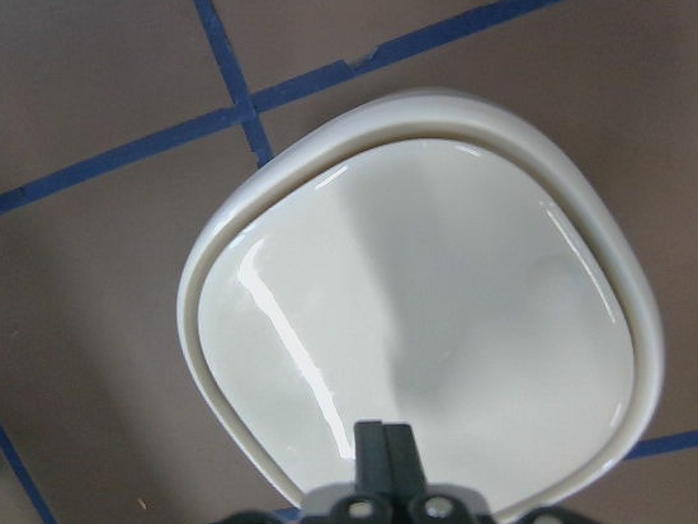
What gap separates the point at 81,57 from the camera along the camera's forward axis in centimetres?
28.5

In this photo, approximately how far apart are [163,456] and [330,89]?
9.73 inches

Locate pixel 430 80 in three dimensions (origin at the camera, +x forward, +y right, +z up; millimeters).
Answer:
(267, 38, 83)

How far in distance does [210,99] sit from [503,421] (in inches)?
7.95

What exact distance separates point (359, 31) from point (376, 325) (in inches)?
6.10

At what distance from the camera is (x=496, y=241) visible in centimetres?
15.6

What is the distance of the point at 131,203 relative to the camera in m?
0.310

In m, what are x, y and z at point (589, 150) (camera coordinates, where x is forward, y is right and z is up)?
(0.268, 0.110, 0.051)

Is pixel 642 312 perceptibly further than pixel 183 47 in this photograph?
No

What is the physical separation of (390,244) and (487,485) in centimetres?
8.3

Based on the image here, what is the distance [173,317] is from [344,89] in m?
0.160

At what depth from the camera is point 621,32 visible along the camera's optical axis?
0.249 metres

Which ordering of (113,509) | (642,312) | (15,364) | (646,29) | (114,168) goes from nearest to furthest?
(642,312) → (646,29) → (114,168) → (15,364) → (113,509)

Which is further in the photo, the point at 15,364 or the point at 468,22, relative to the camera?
the point at 15,364

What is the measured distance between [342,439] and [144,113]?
0.641 ft

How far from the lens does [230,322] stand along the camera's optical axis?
0.576 ft

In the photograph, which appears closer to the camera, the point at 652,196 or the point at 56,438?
the point at 652,196

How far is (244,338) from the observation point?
177mm

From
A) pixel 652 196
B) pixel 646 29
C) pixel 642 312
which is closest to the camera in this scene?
pixel 642 312

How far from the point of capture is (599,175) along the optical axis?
272 mm

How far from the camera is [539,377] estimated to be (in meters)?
0.167

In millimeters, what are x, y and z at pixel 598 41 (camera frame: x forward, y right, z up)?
(252, 108, 96)

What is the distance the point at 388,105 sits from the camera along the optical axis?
150mm
